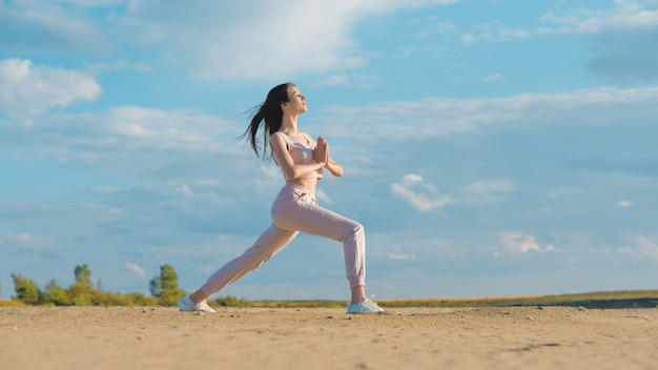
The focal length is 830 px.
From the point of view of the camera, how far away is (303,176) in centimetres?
1093

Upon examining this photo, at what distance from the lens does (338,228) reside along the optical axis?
10750mm

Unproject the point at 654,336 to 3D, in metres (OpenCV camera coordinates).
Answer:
(4.24, 1.98, 10.81)

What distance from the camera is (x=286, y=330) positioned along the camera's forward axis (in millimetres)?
9266

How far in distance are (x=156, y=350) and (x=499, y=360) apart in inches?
124

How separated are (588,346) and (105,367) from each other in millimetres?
5055

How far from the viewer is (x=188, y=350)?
7.65 m

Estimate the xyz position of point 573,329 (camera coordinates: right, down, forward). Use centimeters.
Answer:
(330, 195, 1120)

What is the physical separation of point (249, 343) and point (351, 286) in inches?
117

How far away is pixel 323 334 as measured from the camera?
884 centimetres

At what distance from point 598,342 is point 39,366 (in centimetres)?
606

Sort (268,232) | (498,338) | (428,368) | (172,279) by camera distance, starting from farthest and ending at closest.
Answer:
(172,279) > (268,232) > (498,338) > (428,368)

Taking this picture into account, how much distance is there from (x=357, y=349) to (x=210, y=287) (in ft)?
13.8

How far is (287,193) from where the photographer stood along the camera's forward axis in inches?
428

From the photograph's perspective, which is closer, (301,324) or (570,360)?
(570,360)

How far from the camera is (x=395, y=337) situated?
28.6 feet

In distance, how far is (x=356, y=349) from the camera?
7809mm

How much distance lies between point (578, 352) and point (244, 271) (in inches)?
189

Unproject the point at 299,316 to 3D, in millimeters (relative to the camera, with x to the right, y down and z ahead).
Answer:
(-414, 1824, 11469)

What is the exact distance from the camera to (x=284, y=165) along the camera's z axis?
1075cm

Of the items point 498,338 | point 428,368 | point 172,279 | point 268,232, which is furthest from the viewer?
point 172,279

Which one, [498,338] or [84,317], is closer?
[498,338]

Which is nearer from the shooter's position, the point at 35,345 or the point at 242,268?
the point at 35,345
